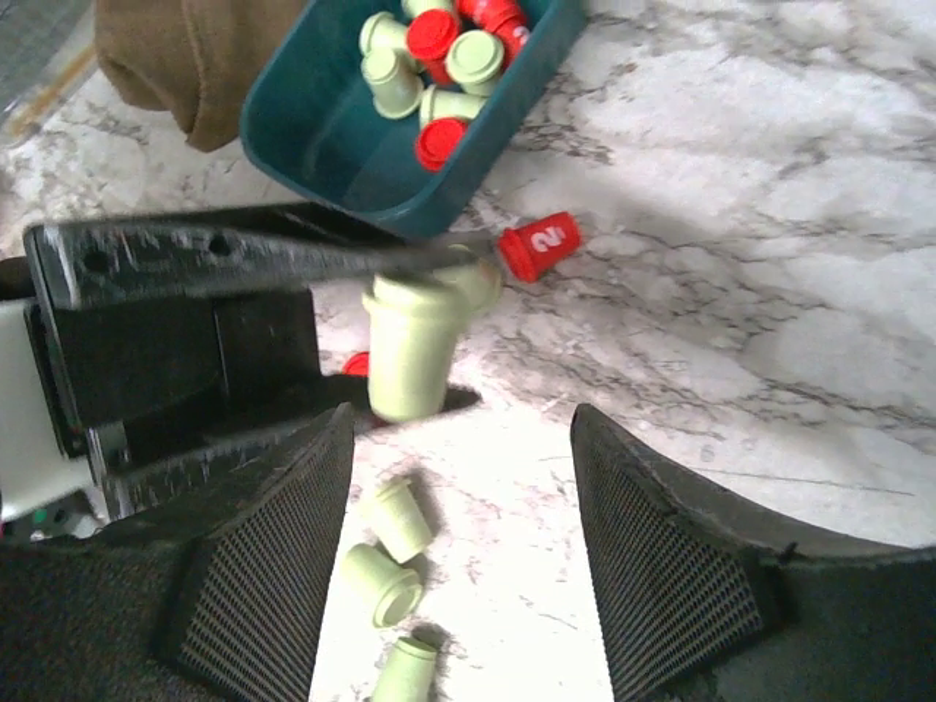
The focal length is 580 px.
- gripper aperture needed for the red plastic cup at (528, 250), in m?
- About 0.027m.
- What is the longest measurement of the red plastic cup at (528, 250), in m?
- About 0.046m.
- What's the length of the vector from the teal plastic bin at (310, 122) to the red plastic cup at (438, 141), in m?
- About 0.124m.
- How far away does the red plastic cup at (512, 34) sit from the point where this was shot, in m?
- About 0.364m.
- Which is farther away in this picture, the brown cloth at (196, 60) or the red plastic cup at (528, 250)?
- The brown cloth.
